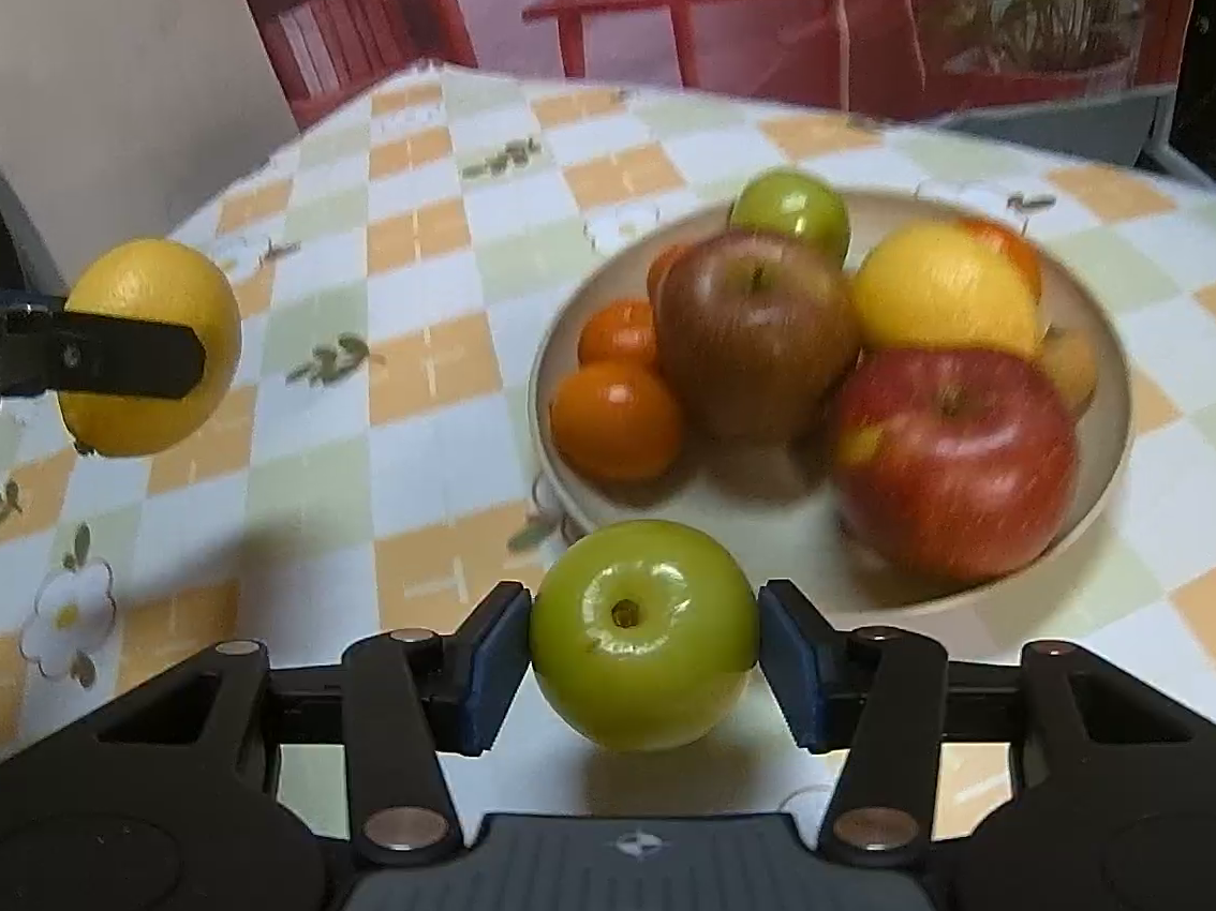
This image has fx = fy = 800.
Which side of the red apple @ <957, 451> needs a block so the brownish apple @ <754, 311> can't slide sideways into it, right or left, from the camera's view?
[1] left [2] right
1
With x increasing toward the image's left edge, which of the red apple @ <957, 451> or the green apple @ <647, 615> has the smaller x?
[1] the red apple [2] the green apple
1
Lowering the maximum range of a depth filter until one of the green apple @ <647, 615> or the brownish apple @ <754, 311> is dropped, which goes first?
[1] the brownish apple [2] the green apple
1
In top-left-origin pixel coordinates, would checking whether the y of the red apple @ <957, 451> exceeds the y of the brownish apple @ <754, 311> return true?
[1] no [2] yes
2
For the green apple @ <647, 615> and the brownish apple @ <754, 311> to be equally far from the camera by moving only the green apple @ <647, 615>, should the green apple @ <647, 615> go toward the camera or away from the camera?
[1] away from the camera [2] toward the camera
1
